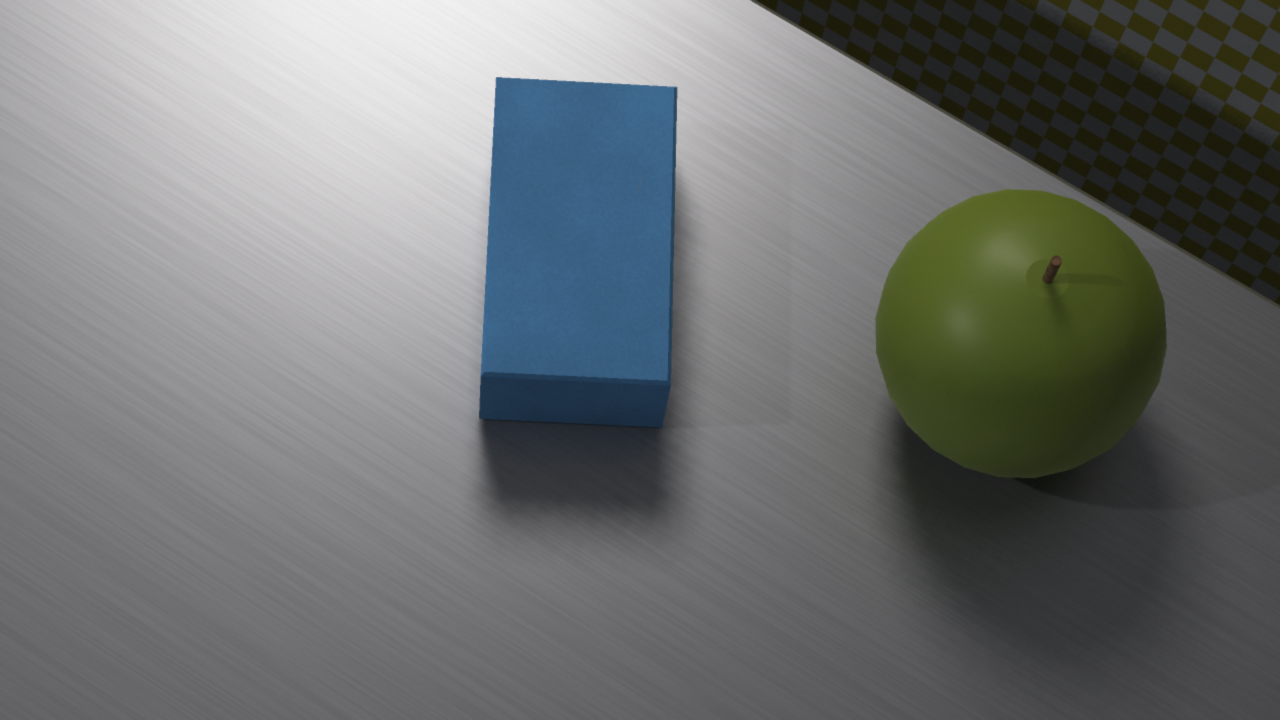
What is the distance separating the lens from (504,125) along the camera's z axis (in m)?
0.67

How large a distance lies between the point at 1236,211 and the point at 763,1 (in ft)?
0.79

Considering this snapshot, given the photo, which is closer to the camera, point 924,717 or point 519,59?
point 924,717

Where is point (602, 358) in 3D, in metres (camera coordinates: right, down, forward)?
(-0.009, 0.000, 0.651)

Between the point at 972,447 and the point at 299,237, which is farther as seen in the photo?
the point at 299,237

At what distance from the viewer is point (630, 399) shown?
25.96 inches

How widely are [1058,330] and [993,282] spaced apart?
0.02m

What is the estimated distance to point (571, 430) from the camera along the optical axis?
675 millimetres

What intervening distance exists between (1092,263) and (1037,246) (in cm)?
1.3

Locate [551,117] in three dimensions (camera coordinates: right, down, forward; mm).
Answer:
(-22, -60, 675)

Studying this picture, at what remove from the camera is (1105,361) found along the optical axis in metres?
0.63

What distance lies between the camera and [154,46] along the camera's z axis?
70.8cm

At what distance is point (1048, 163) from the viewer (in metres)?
1.25

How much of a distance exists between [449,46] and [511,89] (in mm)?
43

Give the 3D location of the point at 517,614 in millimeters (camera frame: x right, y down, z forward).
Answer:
(-29, 61, 656)

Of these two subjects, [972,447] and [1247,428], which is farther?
[1247,428]

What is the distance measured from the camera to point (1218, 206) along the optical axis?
119.7 centimetres

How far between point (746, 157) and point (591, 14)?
0.188ft

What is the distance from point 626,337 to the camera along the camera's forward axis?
65.4 cm

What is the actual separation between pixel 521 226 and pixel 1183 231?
0.63m

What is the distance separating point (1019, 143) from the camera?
124.8cm
